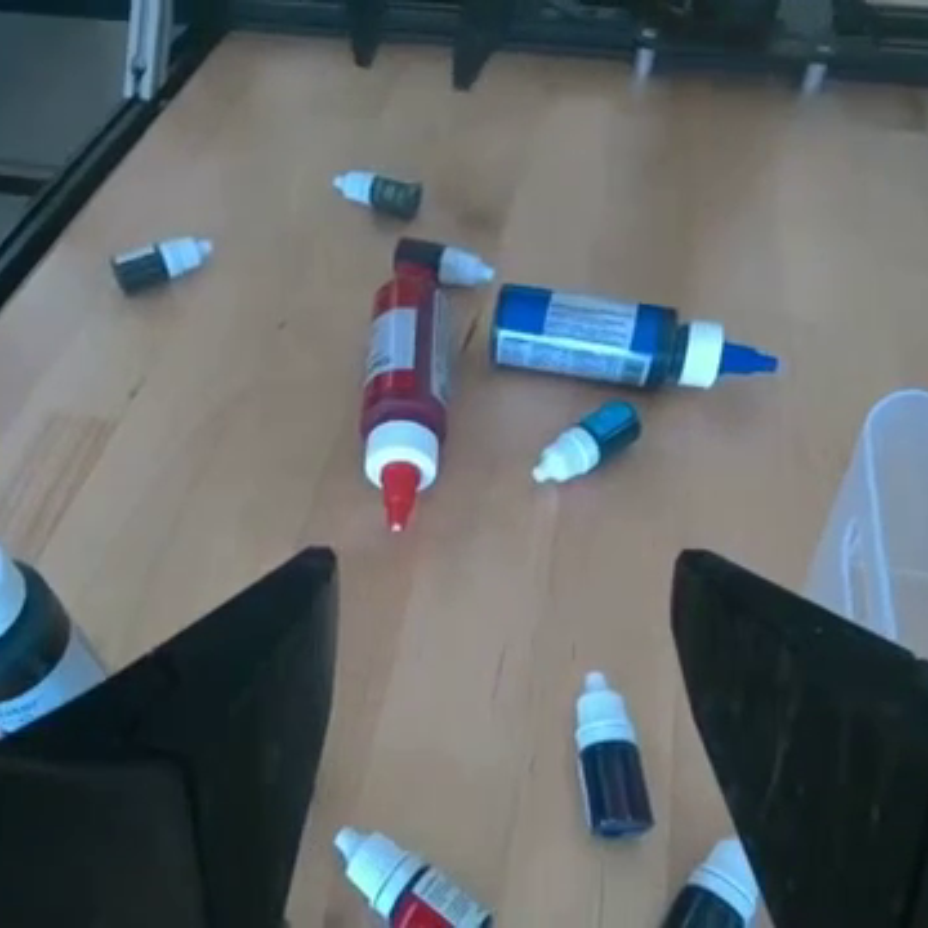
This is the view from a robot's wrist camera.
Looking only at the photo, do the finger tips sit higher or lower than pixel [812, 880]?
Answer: higher
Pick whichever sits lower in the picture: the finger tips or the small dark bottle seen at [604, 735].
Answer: the small dark bottle seen at [604, 735]
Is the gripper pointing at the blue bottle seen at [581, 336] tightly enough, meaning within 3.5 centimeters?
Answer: no
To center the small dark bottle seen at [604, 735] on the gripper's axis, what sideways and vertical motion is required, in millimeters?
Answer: right by 40 millimeters; down by 109 millimeters
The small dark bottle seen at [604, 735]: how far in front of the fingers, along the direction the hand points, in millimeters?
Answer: 111 millimeters
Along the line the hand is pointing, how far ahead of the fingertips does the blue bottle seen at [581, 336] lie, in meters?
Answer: 0.248 meters
